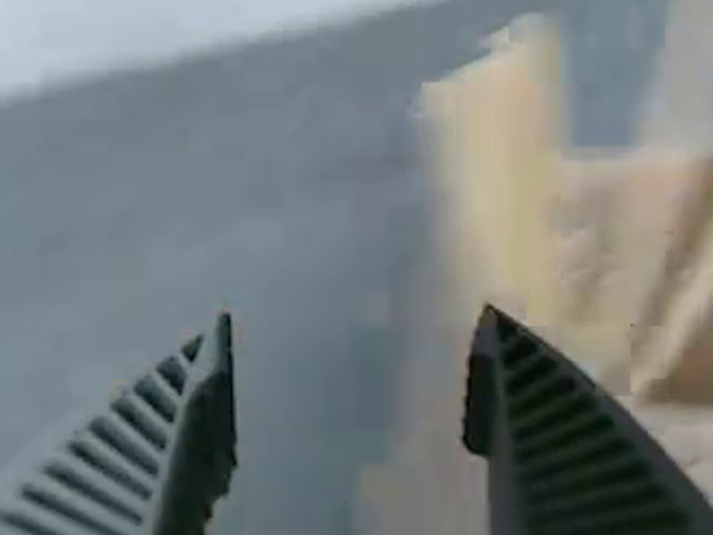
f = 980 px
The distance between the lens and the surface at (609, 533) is 9.3 centimeters.
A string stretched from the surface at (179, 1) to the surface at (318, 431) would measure 21.3 centimeters.
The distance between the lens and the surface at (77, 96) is 44.2 centimeters.
